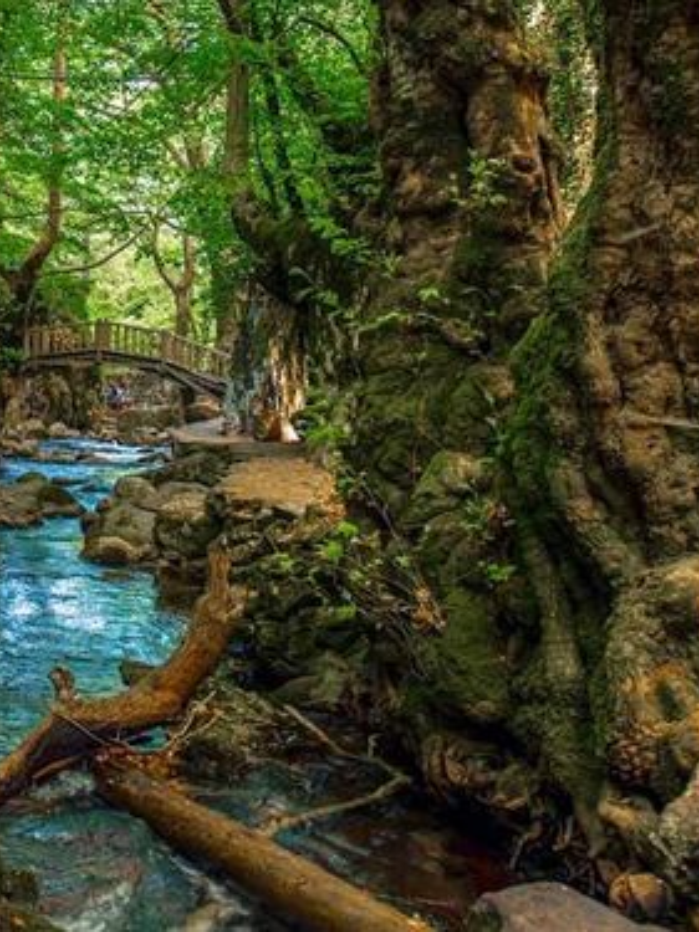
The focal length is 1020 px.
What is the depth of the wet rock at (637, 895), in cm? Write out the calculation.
Edge pixels: (609, 897), (672, 897)
Real span ≈ 29.3 cm
Apparent span = 672 − 609 = 63 px
Depth = focal length × real span / apparent span = 1020 × 29.3 / 63 = 474.4 cm
